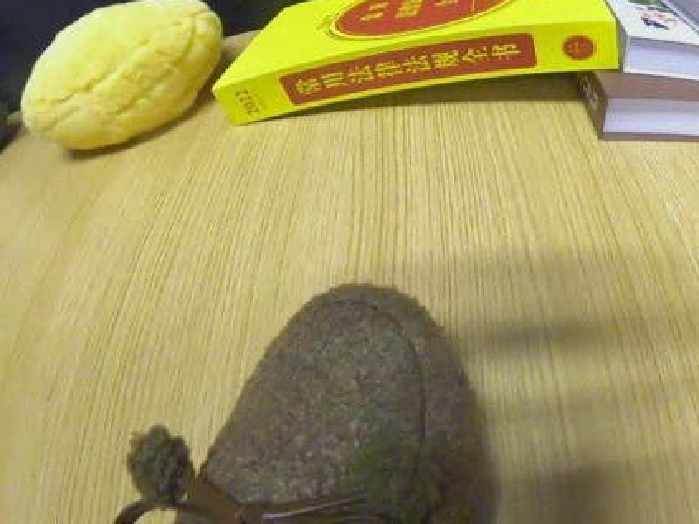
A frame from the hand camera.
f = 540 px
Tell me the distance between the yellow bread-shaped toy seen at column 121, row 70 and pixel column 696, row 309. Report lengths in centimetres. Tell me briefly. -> It's about 37.8 centimeters.
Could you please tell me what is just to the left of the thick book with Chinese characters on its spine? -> A yellow plush object
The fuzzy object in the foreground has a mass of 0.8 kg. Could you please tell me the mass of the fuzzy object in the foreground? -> The fuzzy object in the foreground has a mass of 0.8 kg.
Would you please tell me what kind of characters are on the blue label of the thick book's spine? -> The label is red, with Chinese characters.
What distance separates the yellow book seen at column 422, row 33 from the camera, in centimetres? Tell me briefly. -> Close to 28.4 centimeters.
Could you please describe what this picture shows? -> A fuzzy grey-brown object with a brown cord and a small pom-pom is in the foreground on a wood-grain surface, with a yellow plush object and several books behind it.
